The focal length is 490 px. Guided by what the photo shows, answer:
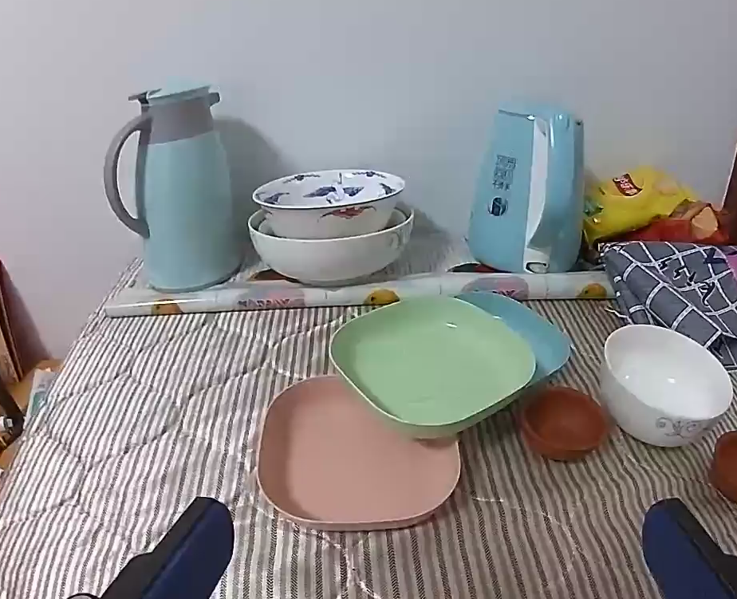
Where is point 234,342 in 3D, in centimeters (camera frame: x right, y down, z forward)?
(-13.8, 4.1, 49.1)

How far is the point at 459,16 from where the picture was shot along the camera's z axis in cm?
56.4

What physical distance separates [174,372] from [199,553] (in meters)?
0.402

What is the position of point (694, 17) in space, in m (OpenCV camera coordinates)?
(0.469, -0.461, 0.538)

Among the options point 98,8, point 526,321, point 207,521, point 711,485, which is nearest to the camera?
point 207,521

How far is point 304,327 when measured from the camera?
20.01 inches

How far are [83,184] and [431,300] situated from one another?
0.563 m

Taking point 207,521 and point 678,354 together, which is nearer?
point 207,521

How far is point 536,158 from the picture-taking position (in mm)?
510

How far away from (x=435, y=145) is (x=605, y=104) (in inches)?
10.39

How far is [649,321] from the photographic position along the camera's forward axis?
1.536 ft

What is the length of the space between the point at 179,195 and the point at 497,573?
0.491 metres

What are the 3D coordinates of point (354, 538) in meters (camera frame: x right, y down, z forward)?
(-0.013, 0.157, 0.299)

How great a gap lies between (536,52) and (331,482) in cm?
59.3

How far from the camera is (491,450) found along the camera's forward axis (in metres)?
0.361

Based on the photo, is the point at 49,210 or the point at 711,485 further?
the point at 49,210

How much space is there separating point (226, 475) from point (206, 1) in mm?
570

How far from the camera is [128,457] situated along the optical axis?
1.186 ft

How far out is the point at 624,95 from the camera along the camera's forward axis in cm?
61.3

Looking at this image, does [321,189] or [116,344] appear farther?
[321,189]

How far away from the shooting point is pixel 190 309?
20.98 inches

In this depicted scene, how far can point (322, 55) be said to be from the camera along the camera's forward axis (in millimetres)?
587

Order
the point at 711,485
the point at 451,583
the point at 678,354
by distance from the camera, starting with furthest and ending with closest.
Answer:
the point at 678,354 > the point at 711,485 > the point at 451,583
